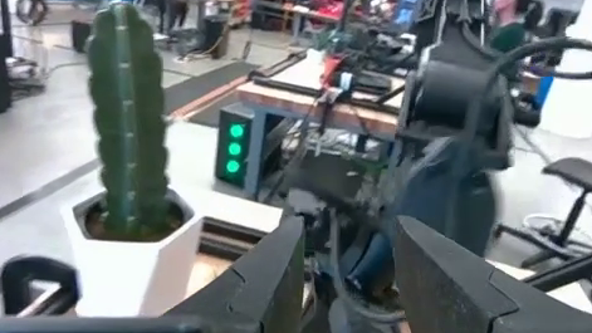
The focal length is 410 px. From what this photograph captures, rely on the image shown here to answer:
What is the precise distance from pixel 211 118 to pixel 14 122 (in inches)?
56.02

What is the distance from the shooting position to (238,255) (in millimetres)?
620

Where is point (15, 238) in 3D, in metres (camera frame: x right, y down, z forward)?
(-1.272, 0.326, 1.901)

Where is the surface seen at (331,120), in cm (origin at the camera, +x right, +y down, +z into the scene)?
(13.5, -17.6, 154.1)

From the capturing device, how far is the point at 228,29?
541.9 centimetres

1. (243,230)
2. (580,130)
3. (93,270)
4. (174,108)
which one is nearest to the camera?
(93,270)

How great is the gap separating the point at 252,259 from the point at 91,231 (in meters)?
0.41

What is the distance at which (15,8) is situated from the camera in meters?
4.08

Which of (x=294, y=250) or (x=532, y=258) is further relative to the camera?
(x=532, y=258)

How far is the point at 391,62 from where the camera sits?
6.403 ft

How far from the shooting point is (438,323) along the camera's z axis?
76 millimetres

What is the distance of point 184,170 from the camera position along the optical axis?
8.665ft

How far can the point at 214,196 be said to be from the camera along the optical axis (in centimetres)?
77.0

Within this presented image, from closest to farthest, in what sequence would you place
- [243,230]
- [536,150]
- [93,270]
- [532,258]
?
[93,270]
[243,230]
[532,258]
[536,150]

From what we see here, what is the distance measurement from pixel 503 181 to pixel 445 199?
345.8 centimetres

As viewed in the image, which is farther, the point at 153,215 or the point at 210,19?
the point at 210,19

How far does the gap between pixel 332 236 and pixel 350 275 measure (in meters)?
0.04

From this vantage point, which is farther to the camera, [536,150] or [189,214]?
[536,150]

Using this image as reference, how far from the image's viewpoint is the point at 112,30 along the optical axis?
1.231ft

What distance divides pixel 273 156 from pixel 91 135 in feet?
4.86

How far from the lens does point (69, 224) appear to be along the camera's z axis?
426 millimetres

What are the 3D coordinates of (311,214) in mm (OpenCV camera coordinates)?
(12, 36, 304)

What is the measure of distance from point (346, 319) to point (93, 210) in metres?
0.32
